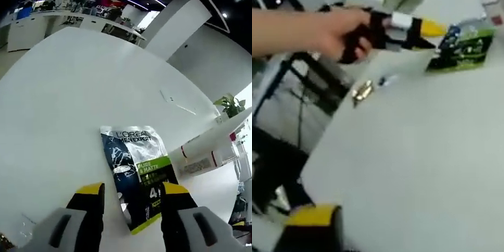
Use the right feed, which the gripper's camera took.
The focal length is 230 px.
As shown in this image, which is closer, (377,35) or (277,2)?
(377,35)

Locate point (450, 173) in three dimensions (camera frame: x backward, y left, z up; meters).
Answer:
(-0.240, -0.078, -0.054)

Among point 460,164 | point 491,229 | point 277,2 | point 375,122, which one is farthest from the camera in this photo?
point 277,2

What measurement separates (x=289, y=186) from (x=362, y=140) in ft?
4.751

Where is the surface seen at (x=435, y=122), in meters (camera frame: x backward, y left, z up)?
(-0.301, -0.078, 0.005)

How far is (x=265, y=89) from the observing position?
0.553 m

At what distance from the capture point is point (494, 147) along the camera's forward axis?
0.216 m

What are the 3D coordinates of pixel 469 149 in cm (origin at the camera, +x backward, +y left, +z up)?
(-23.8, -10.1, -2.7)

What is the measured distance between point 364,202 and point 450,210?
0.138 meters

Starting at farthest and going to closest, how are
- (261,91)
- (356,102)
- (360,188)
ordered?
1. (261,91)
2. (356,102)
3. (360,188)

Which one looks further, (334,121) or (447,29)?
(334,121)

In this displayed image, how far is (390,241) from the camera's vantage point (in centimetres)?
24.6

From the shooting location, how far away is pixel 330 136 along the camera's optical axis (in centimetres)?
50.9

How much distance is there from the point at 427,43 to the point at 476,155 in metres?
0.225

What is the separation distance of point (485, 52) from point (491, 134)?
0.150 m

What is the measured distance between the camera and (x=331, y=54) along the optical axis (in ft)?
1.119

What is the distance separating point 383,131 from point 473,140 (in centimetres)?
16.4

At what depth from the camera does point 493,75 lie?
0.888ft

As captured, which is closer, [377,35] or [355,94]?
[377,35]

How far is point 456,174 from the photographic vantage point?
23.3 cm

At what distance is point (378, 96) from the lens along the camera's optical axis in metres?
0.457

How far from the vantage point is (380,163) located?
13.17 inches

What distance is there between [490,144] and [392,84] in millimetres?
265
